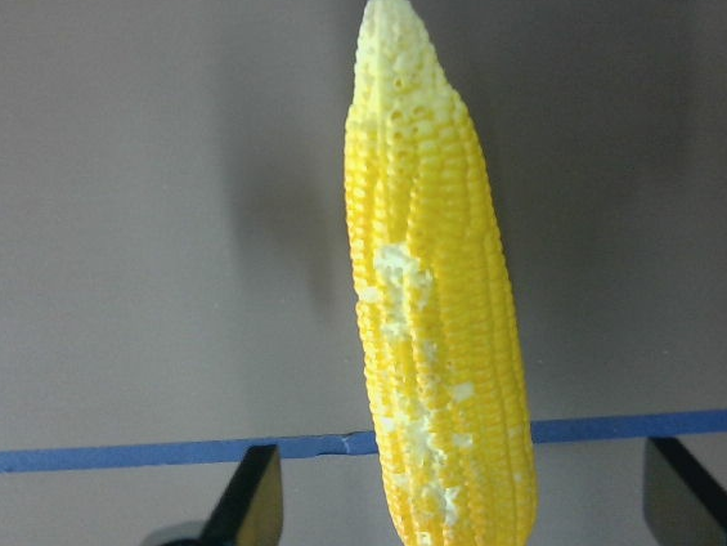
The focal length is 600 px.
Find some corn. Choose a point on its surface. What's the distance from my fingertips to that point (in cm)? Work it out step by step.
Where the fingertips would meet: at (457, 454), depth ≈ 16.0 cm
Corn: at (435, 305), depth ≈ 17.1 cm
Ahead = object depth - fingertip depth = 17.1 - 16.0 = 1.1 cm
Right of the fingertips ≈ -0.5 cm
Down from the fingertips ≈ -3.9 cm
Distance = √(ahead² + right² + down²) = √(1.1² + (-0.5)² + (-3.9)²) = 4.1 cm
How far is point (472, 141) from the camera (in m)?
0.17
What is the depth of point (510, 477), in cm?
18.7
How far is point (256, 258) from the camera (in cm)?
21.5
